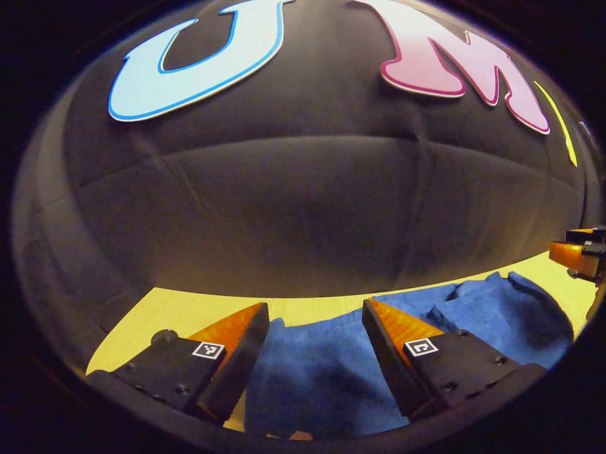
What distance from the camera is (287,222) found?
241 millimetres

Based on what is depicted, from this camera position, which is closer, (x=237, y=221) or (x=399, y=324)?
(x=399, y=324)

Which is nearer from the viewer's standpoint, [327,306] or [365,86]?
[365,86]

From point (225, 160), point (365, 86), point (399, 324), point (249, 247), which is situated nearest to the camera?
point (399, 324)

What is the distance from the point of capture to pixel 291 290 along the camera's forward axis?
307mm

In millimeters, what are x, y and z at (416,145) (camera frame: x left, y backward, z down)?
(-128, -186, -106)

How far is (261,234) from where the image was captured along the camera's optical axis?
9.96 inches

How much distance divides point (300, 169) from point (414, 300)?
0.903 ft

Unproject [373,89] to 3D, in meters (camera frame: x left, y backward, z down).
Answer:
(-0.071, -0.155, -0.165)

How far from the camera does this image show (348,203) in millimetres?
224

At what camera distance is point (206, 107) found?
7.03 inches

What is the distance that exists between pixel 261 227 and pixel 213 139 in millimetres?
138

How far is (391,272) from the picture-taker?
28.1 centimetres

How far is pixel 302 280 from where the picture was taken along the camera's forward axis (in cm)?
29.2

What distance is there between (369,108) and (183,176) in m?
0.240

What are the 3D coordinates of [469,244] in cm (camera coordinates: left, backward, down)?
(-27.6, -25.1, 3.2)

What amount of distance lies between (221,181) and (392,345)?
242mm

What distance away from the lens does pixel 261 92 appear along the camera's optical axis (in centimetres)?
17.1

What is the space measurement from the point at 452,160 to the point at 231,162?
0.272 metres

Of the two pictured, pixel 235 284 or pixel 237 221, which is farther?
pixel 235 284

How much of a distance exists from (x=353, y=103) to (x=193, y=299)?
42.2cm

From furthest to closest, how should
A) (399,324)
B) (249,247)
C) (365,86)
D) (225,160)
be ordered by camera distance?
(249,247) > (225,160) > (365,86) > (399,324)

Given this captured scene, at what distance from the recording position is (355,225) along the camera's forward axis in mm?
239
